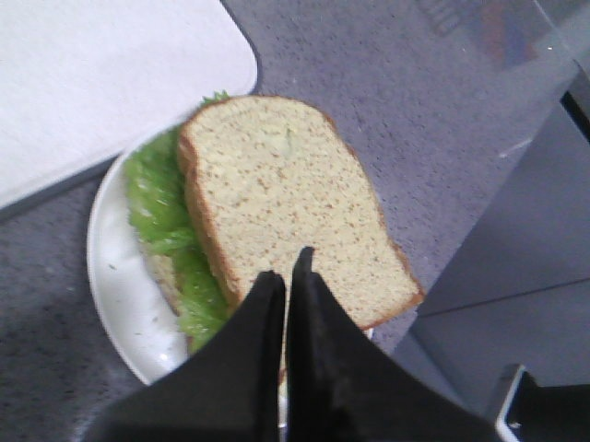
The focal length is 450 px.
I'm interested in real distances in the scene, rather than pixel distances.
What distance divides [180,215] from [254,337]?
0.525ft

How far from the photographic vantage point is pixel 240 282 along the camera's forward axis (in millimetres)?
209

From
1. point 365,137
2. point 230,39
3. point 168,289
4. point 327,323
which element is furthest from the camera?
point 365,137

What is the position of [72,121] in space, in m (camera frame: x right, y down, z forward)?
(-0.123, -0.044, 0.250)

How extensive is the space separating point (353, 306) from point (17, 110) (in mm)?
202

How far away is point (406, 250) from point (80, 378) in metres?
0.25

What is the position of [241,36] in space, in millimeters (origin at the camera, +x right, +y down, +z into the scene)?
(-41, -126, 347)

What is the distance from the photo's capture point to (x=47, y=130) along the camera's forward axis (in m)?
0.24

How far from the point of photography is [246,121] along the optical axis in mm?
247

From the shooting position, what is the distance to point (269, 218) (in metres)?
0.23

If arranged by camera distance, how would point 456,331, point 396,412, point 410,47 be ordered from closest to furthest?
point 396,412, point 410,47, point 456,331

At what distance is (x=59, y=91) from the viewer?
9.92 inches

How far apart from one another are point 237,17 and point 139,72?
113mm

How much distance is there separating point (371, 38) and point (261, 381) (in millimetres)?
444

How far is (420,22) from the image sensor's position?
531mm

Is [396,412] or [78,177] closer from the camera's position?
[396,412]

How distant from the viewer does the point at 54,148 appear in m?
0.24

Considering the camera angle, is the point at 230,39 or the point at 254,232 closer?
the point at 254,232

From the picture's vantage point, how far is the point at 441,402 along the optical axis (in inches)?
2.56

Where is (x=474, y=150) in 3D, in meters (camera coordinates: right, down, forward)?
(0.194, -0.054, 0.493)

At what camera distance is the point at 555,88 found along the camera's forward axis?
27.46 inches

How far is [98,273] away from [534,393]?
0.52 meters

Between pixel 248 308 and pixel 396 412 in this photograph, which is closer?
pixel 396 412
